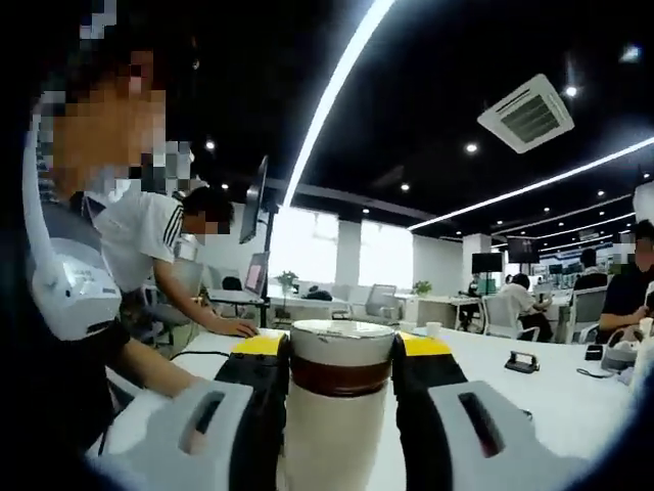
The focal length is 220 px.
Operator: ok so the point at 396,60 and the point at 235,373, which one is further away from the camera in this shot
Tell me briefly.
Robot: The point at 396,60 is the farther one.
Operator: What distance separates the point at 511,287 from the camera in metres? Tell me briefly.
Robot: I'd say 1.59 metres.
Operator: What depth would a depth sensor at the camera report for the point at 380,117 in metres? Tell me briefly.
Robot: About 2.33 metres.
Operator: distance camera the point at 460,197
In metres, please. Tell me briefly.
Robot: Around 3.95 metres.
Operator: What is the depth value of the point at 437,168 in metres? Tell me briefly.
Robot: 3.17 metres.
